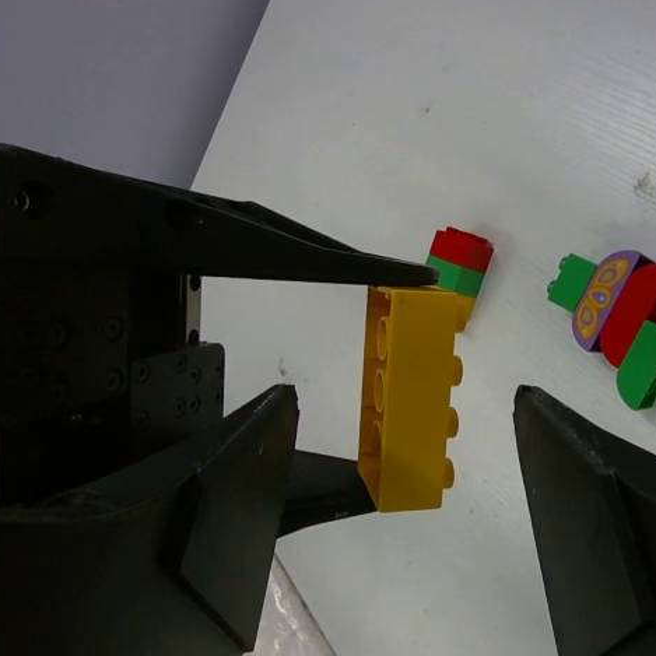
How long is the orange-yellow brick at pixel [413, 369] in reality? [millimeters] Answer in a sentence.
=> I'd guess 63 millimetres.
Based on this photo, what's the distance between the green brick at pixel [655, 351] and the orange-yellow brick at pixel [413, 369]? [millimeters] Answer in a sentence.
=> They're about 195 millimetres apart.
